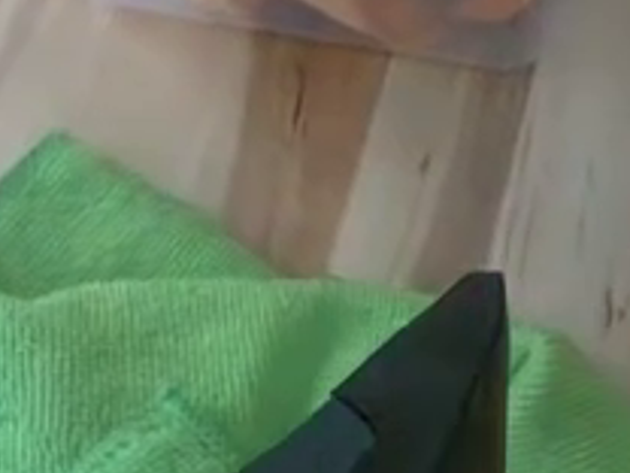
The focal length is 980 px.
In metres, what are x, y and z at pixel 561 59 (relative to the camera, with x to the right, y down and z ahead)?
(0.078, -0.056, 0.300)

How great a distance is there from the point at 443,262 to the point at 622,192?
0.192ft

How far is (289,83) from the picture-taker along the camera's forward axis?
0.31 metres

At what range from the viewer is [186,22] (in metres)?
0.31

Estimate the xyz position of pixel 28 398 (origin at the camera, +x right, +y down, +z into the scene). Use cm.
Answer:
(-6.2, 3.6, 24.2)

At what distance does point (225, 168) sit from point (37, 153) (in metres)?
0.05

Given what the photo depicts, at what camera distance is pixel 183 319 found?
0.835 ft

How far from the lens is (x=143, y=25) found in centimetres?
31.5

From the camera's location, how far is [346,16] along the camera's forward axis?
290mm

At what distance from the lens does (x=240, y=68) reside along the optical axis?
0.31m

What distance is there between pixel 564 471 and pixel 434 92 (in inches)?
5.06

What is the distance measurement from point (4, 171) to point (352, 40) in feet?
0.35

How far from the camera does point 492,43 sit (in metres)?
0.30

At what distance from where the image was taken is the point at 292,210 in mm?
295

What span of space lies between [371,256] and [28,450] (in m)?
0.10

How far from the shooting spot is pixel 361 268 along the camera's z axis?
28.8 centimetres

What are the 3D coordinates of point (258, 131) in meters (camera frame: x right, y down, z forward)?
(-0.016, -0.032, 0.302)
